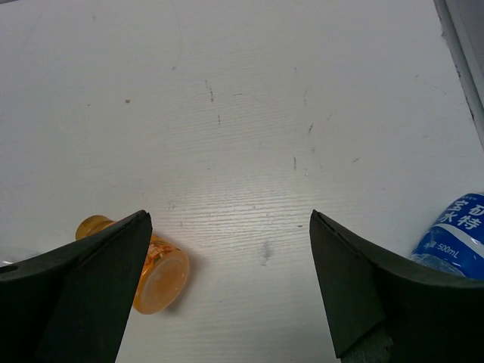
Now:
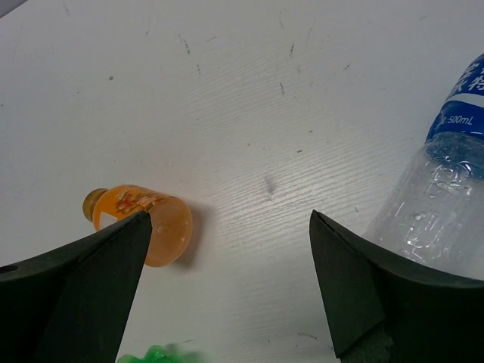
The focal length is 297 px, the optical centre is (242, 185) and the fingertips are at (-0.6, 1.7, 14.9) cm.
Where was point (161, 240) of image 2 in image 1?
[156, 287]
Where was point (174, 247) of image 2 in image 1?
[165, 293]
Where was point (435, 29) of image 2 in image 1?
[434, 149]
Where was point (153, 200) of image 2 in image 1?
[160, 251]
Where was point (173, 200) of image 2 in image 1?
[178, 253]
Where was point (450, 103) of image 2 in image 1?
[440, 229]
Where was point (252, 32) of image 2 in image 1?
[277, 101]
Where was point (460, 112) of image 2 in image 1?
[448, 242]
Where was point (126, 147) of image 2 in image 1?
[130, 175]
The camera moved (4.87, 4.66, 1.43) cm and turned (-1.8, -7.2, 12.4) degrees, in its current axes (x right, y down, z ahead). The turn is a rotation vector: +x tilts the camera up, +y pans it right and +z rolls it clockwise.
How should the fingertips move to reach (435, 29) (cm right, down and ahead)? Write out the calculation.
In image 1: (434, 149)
Lens distortion: small
Without the rotation = (434, 149) rotated by (1.8, 7.2, -12.4) degrees = (478, 87)
Parallax in y = 87 - 29 = 58 px
Pixels from centre = 87 - 185 = -98 px
Depth = (focal length · move down - pixels from centre · move ahead) / parallax = (297 · 4.66 - (-98) · 1.43) / 58 = (1384.02 - (-140.14)) / 58 = 1524.16 / 58 = 26.3 cm
Right of the camera ≈ 17.4 cm
Down from the camera ≈ -14.1 cm
From the fingertips = (right, down, depth) - fingertips = (17.4, -14.1, 26.3) - (-0.6, 1.7, 14.9) = (18.0, -15.8, 11.4) cm
Would the fingertips close on that exact spot? no
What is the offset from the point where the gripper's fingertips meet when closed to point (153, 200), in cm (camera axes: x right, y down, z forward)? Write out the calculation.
In image 1: (160, 251)
Lens distortion: small
Without the rotation = (160, 251) rotated by (1.8, 7.2, -12.4) degrees = (214, 252)
Parallax in x = 214 - 153 = 61 px
Pixels from centre = 214 - 242 = -28 px
Depth = (focal length · move right - pixels from centre · move ahead) / parallax = (297 · 4.87 - (-28) · 1.43) / 61 = (1446.39 - (-40.04)) / 61 = 1486.43 / 61 = 24.4 cm
Right of the camera = (x - centre x) · depth / focal length = (153 - 242) · 24.4 / 297 = -7.3 cm
Down from the camera = (y - centre y) · depth / focal length = (200 - 185) · 24.4 / 297 = 1.2 cm
From the fingertips = (right, down, depth) - fingertips = (-7.3, 1.2, 24.4) - (-0.6, 1.7, 14.9) = (-6.7, -0.5, 9.5) cm
Would the fingertips close on that exact spot? no
